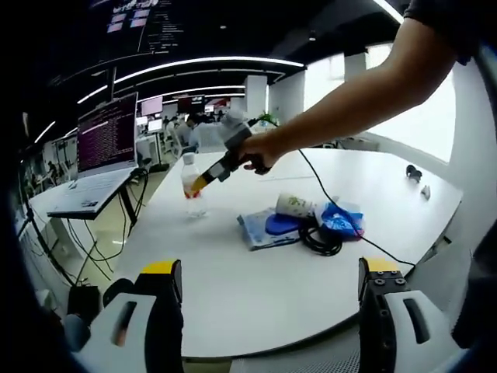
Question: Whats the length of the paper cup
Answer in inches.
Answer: Estimated 3.7 inches.

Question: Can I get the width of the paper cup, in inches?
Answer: I'd estimate 2.0 inches.

